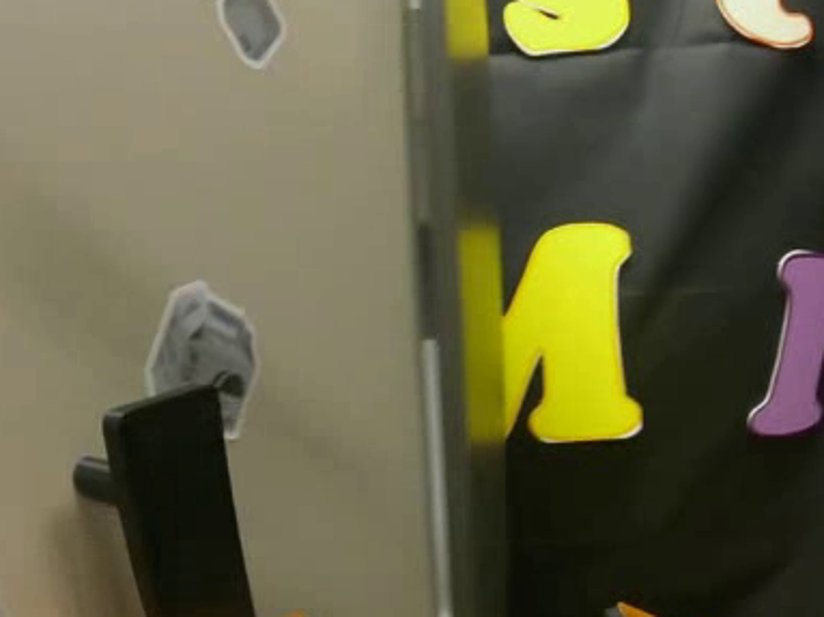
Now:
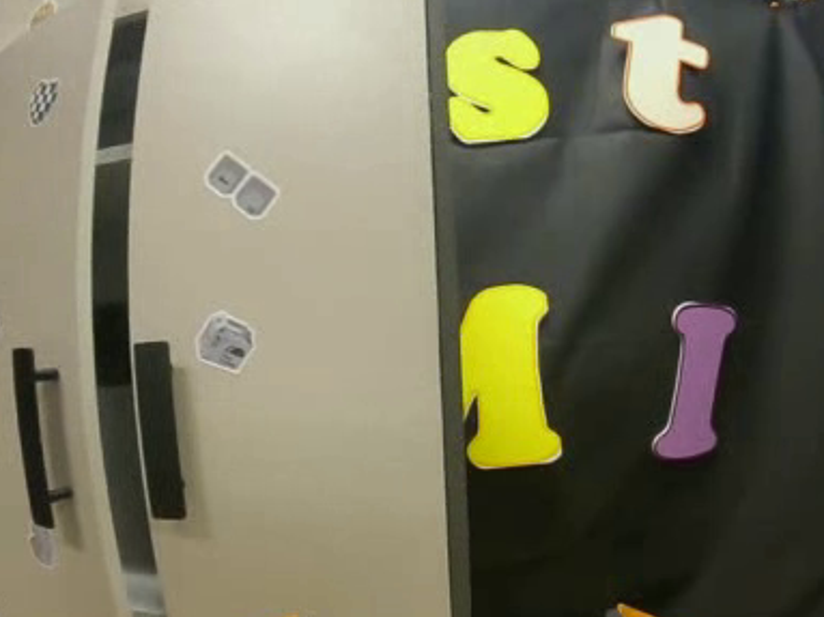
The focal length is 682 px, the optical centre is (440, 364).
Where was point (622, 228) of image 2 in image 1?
[719, 160]
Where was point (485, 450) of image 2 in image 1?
[550, 420]
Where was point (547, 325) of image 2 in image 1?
[629, 272]
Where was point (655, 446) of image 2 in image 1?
[751, 420]
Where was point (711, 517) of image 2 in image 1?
[805, 505]
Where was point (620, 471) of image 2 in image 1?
[707, 449]
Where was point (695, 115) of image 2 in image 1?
[801, 28]
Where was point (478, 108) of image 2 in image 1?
[544, 14]
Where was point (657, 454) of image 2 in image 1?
[752, 430]
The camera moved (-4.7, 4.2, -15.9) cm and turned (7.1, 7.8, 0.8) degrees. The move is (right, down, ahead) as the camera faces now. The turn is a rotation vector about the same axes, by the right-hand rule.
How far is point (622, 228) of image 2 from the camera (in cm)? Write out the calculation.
Same point in image 1: (719, 160)
Lens distortion: too large to triangulate
Estimated depth: about 101.4 cm
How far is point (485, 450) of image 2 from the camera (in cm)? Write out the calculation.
Same point in image 1: (550, 420)
Lens distortion: too large to triangulate
Estimated depth: about 96.8 cm
